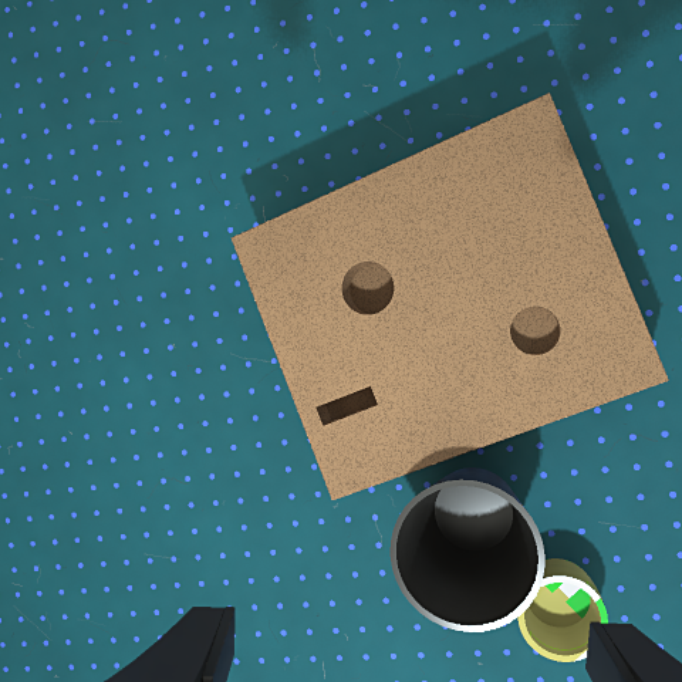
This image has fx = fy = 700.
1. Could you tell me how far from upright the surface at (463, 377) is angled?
90°.
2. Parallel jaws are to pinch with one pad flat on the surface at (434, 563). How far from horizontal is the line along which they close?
8°.
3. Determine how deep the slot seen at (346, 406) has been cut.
0.02 meters.
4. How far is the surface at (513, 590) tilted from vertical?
8°.
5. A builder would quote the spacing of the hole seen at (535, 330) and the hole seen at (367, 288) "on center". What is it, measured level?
0.09 meters.
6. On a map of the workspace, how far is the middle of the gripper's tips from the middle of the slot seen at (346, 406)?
0.07 meters.
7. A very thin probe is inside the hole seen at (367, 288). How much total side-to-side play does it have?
0.03 meters.
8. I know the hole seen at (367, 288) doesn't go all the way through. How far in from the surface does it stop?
0.02 meters.
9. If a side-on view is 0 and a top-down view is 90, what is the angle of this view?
77°.
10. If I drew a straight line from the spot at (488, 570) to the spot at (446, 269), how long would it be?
0.17 meters.
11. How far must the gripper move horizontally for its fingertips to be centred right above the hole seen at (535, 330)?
0.08 meters.
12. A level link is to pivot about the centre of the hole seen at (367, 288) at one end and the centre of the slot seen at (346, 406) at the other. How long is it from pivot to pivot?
0.06 meters.
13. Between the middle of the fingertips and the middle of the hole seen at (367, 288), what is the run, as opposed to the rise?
0.10 meters.
